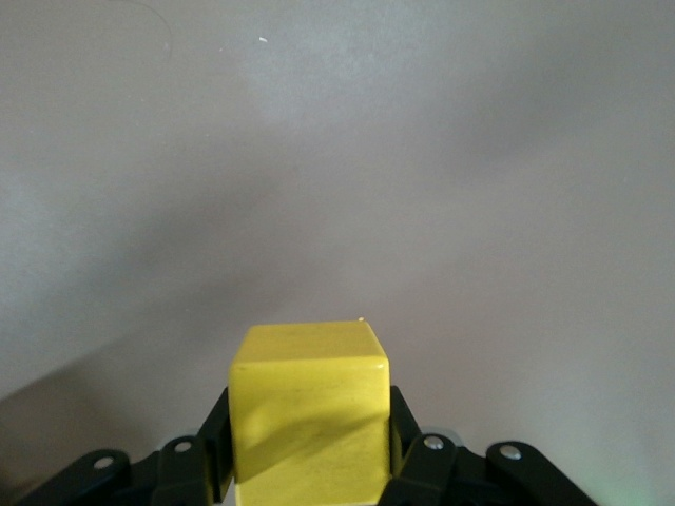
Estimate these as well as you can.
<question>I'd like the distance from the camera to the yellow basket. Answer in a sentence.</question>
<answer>I can't tell, because I don't see any yellow basket.</answer>
<question>Point to the yellow block, then give the depth in millimeters.</question>
<answer>(308, 410), 121 mm</answer>
<question>What is the direct line distance between the point at (540, 40) and the point at (18, 440)? Tell me briefly.</question>
<answer>Best guess: 634 mm.</answer>
